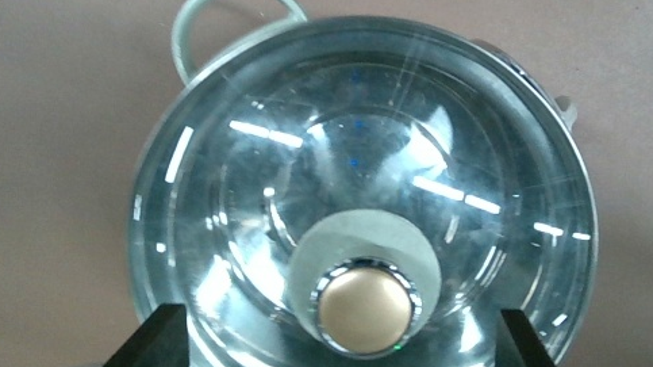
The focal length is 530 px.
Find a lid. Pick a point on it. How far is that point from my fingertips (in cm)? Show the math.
Where the fingertips would meet: pixel (343, 336), depth: about 16.4 cm
Lid: pixel (325, 247), depth: about 22.0 cm
Ahead = object depth - fingertip depth = 22.0 - 16.4 = 5.6 cm
Right of the fingertips: about -1.1 cm
Down from the fingertips: about -1.7 cm
Total distance = sqrt(ahead^2 + right^2 + down^2) = sqrt(5.6^2 + (-1.1)^2 + (-1.7)^2) = 6.0 cm
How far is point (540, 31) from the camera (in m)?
0.383
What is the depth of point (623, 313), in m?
0.417
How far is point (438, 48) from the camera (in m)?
0.248
